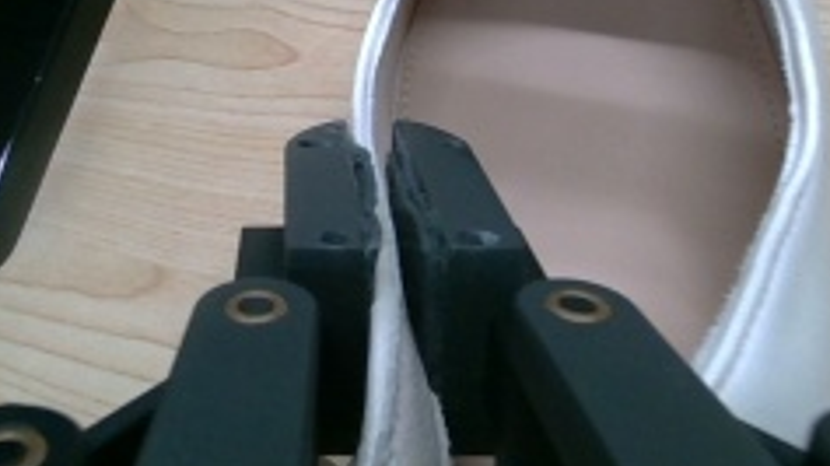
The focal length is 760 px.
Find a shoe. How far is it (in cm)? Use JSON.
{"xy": [593, 36], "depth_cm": 14.6}
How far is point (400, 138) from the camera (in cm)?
11.0
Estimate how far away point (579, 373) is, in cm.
6.2
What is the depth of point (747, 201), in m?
0.13
